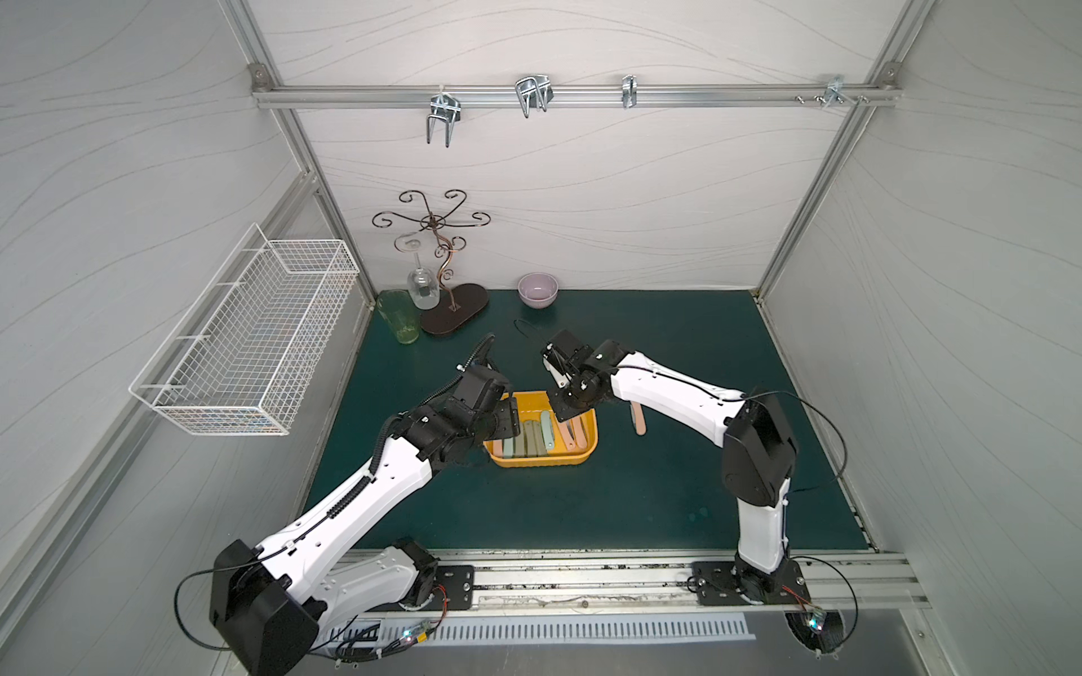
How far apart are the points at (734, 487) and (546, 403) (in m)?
0.361
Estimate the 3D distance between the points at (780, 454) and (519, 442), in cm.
55.2
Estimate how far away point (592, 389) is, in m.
0.634
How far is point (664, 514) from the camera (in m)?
0.840
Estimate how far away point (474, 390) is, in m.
0.583
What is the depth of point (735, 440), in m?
0.477
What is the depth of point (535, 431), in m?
0.938
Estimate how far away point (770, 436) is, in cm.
53.5
